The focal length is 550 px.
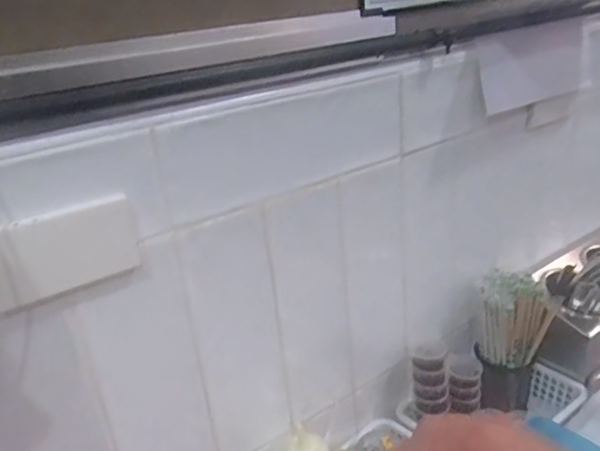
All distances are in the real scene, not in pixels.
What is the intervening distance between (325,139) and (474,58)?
254 mm

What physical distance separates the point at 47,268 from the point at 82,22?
0.689 ft

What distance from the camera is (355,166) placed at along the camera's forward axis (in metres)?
0.646

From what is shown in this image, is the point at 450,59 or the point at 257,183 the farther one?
the point at 450,59

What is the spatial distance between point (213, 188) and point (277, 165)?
0.254 feet

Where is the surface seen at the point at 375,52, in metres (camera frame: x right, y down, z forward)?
(0.085, -0.196, 0.623)

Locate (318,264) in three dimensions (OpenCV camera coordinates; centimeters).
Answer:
(2.2, 4.6, 65.3)

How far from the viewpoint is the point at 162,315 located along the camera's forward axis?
55.2 cm

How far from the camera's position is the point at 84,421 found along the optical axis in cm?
52.2

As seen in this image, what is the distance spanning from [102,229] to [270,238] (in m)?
0.189

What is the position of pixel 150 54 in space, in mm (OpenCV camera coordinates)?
(-128, -147, 473)

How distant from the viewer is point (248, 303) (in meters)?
0.618

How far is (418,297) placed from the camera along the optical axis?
2.561 feet

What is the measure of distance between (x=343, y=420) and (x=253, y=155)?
0.405 m

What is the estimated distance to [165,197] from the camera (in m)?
0.510

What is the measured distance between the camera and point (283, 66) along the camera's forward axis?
552 millimetres

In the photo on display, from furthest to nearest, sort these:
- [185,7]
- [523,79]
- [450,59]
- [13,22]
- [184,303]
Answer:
[523,79] > [450,59] > [184,303] > [185,7] > [13,22]

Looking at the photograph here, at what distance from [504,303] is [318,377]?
282 millimetres

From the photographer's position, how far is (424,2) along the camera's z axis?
644 millimetres

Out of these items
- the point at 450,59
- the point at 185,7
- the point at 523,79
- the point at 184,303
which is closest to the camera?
the point at 185,7

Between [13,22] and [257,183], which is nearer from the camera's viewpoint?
[13,22]

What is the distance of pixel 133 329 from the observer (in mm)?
536

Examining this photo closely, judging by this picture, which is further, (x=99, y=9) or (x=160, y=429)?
(x=160, y=429)
